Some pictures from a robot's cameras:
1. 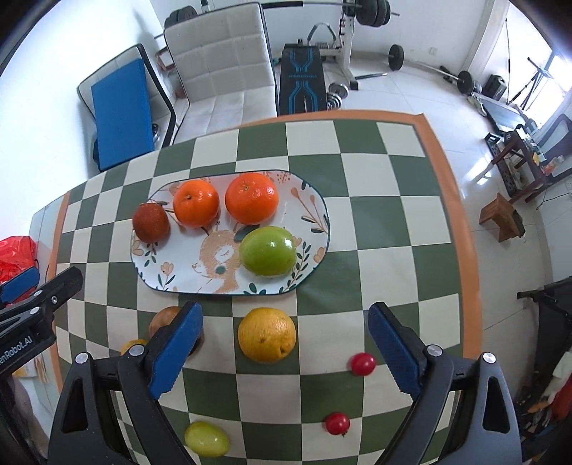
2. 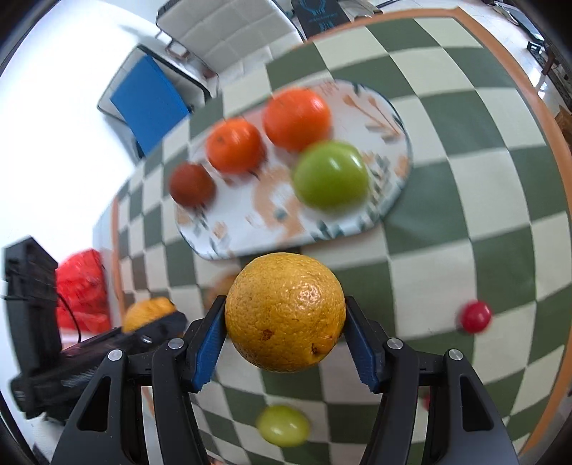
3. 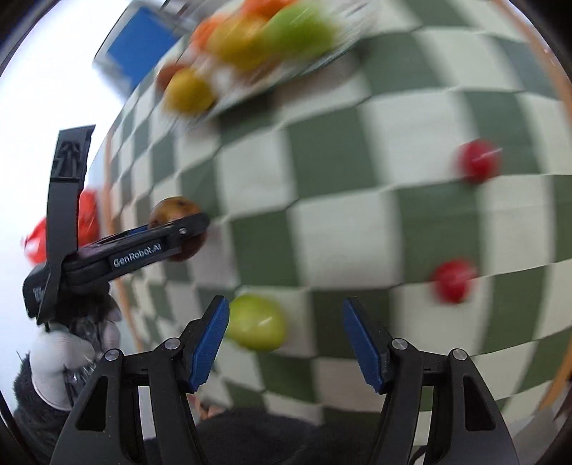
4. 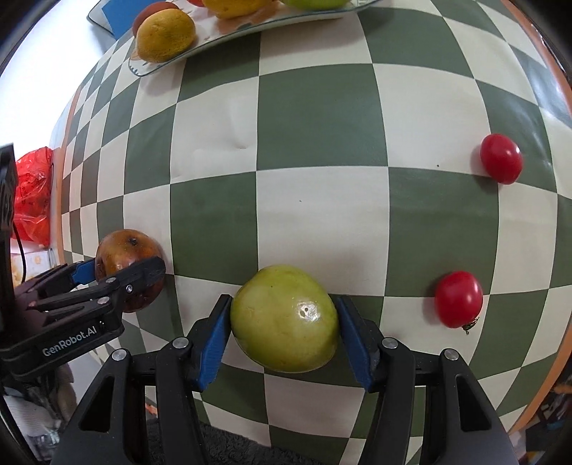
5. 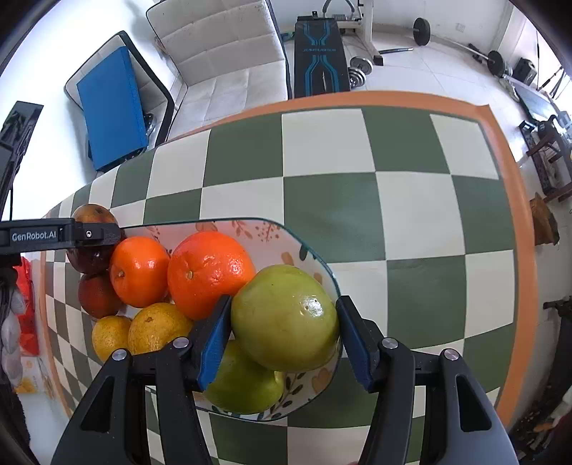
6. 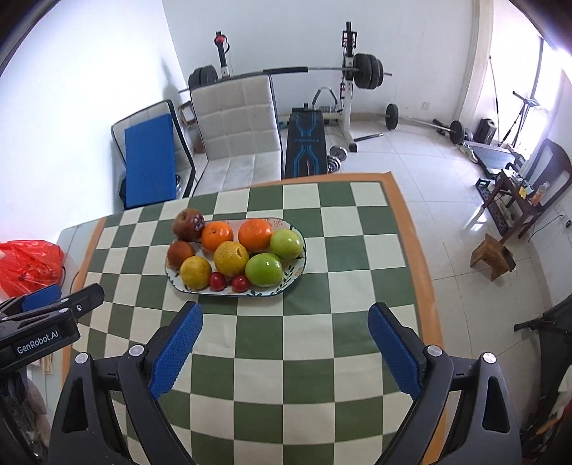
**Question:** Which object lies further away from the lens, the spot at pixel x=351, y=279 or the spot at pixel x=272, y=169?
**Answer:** It's the spot at pixel x=272, y=169.

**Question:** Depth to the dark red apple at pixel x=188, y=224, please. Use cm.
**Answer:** About 38.5 cm from the camera.

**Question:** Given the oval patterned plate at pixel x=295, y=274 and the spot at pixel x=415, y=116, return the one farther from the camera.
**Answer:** The spot at pixel x=415, y=116 sits farther back.

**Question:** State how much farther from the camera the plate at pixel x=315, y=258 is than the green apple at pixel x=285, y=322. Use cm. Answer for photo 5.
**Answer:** My estimate is 4.8 cm.

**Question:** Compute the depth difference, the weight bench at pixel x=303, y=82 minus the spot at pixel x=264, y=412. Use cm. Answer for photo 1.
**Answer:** Close to 91.9 cm.

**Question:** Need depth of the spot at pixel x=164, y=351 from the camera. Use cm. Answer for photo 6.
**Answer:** It's 7.1 cm away.

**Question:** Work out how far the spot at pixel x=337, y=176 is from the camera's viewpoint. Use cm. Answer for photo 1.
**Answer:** Roughly 30.2 cm.

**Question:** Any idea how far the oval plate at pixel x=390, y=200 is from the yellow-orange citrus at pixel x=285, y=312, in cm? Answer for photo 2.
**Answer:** About 12.2 cm apart.

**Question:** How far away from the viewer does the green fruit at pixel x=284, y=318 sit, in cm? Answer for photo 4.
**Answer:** About 9.4 cm.

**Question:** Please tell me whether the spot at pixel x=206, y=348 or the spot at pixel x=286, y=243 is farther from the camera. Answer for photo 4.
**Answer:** The spot at pixel x=286, y=243 is deeper.

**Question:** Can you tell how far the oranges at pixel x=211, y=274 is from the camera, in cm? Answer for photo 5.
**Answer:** Somewhere near 12.6 cm.

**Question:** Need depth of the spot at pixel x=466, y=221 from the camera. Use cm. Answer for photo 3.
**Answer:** 12.4 cm from the camera.

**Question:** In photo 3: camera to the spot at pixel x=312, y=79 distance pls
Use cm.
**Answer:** 16.2 cm from the camera.

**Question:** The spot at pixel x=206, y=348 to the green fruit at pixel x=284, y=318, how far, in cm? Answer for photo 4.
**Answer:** approx 3.6 cm

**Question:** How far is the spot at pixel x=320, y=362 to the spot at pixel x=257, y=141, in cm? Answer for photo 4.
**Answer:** Just about 13.8 cm.

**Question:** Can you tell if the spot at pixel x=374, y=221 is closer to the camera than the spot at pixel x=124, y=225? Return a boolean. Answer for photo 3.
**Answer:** True

